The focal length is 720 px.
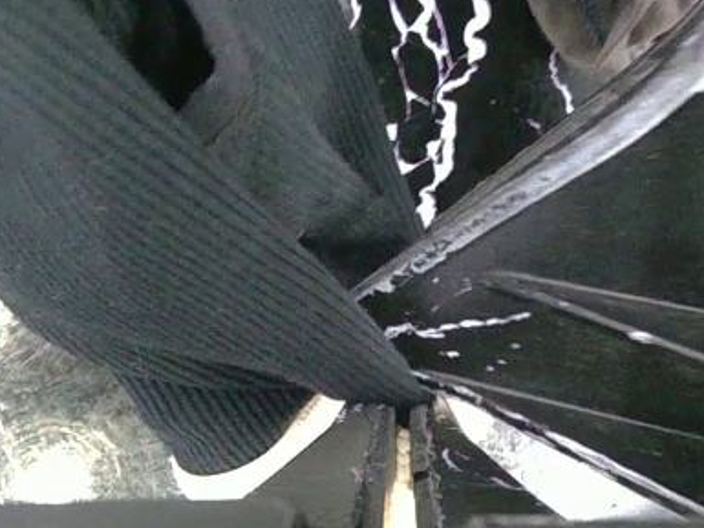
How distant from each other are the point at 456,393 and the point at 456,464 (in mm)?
28

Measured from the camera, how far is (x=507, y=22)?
0.516 ft

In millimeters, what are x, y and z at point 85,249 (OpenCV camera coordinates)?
(-46, -2, 128)

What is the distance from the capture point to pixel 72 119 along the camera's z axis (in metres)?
0.124

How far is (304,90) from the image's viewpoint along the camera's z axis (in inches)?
5.52

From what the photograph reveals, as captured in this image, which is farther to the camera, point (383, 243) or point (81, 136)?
point (383, 243)

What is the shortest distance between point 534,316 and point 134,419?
0.299 ft

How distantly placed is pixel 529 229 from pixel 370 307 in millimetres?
34

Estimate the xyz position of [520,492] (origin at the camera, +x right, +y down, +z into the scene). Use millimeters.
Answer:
(21, 28, 86)

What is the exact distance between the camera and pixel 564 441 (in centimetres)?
11.0

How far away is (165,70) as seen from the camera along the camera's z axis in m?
0.130

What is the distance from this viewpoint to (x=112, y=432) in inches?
6.04

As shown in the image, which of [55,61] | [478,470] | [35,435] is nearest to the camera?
[478,470]

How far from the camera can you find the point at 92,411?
0.151 metres

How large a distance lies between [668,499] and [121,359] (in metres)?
0.098

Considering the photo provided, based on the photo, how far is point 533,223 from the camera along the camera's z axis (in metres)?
0.100
